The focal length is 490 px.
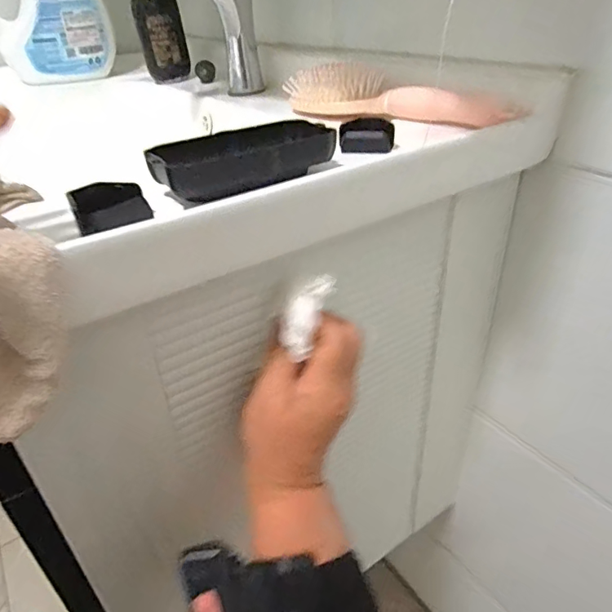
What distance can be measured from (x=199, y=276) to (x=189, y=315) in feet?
0.16

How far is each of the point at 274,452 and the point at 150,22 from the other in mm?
648

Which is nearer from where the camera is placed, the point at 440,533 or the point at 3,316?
the point at 3,316

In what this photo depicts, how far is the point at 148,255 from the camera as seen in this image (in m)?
0.23

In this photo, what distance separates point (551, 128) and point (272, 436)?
31.2cm

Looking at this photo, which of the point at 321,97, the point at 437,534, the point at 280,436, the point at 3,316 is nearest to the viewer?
the point at 3,316

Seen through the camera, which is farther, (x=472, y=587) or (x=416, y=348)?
(x=472, y=587)

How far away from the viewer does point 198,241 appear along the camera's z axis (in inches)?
9.60

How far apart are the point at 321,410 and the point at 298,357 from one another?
36 mm

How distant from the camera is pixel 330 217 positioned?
286 millimetres

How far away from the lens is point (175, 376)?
0.31 m

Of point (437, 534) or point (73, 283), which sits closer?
point (73, 283)

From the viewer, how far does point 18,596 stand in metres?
0.86

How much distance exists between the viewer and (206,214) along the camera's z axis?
0.24 m

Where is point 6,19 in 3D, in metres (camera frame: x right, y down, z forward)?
(-0.430, -0.413, 0.699)

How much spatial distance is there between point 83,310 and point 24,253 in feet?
0.12

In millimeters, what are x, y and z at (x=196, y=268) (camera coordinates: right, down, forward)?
(-56, -19, 249)

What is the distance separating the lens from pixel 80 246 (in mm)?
211

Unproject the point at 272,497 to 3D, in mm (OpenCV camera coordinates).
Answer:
(-21, 119, 303)

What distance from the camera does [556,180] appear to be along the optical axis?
40.7 cm

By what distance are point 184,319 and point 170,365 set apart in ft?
0.11

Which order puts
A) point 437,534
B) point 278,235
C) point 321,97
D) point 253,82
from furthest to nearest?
point 437,534, point 253,82, point 321,97, point 278,235

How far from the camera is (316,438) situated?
0.991ft
